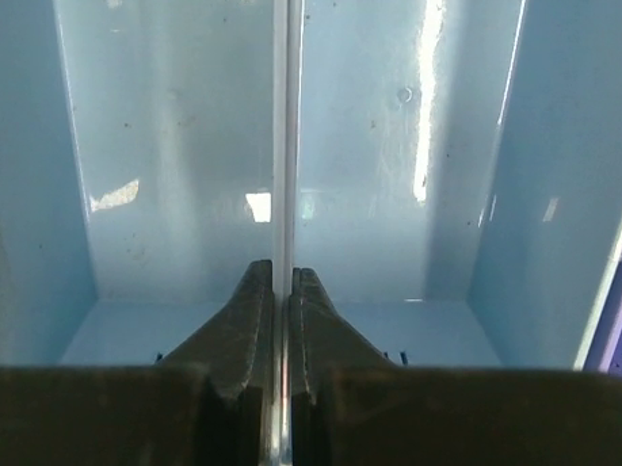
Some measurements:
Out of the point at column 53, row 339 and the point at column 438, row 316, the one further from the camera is the point at column 438, row 316.
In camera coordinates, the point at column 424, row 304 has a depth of 7.8 inches.
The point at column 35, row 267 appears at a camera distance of 5.8 inches.
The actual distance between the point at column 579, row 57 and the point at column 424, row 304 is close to 3.8 inches.
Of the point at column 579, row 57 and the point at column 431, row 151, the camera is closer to the point at column 579, row 57.
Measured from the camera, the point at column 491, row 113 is 6.7 inches away.
